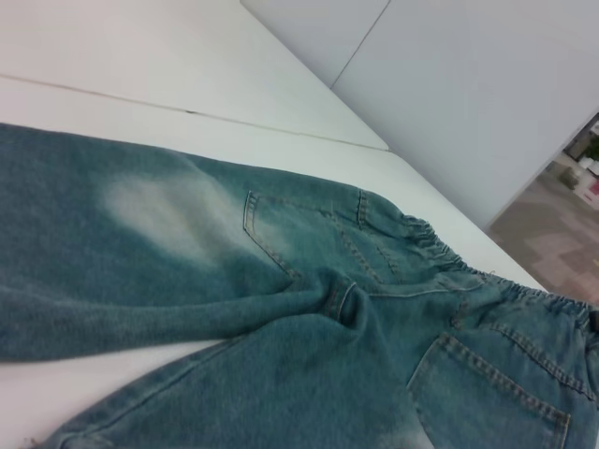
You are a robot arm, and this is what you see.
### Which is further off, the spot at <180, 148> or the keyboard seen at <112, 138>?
keyboard not found

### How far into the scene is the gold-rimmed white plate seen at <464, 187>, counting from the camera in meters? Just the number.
not in this picture

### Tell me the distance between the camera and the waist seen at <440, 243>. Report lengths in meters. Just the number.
0.635

